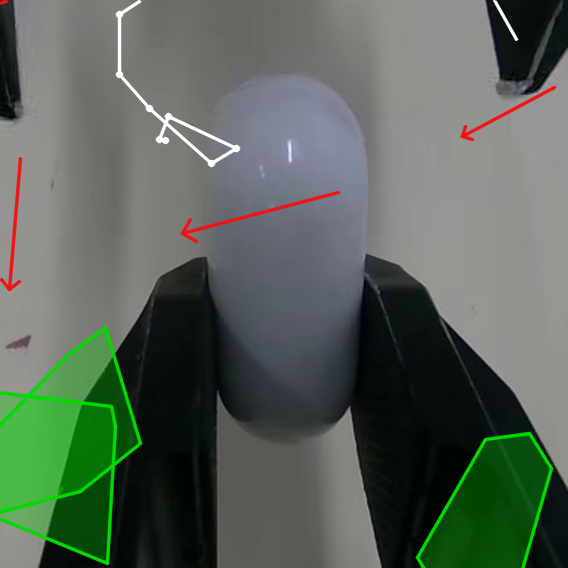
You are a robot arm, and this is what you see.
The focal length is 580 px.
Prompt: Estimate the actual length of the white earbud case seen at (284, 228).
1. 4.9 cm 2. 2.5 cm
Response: 1. 4.9 cm

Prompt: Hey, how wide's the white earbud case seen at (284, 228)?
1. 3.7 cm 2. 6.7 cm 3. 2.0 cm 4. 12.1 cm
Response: 3. 2.0 cm

